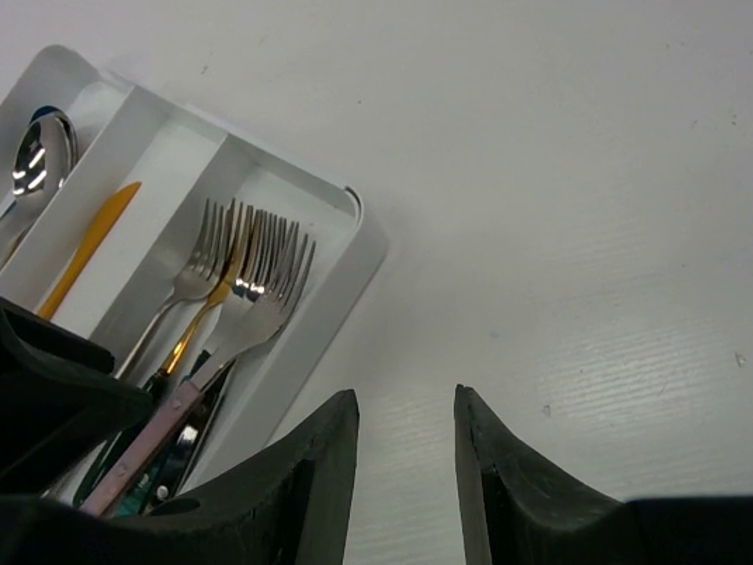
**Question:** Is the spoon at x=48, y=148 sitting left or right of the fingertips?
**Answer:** For the spoon at x=48, y=148, it's left.

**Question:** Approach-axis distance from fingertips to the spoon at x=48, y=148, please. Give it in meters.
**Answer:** The spoon at x=48, y=148: 0.225 m.

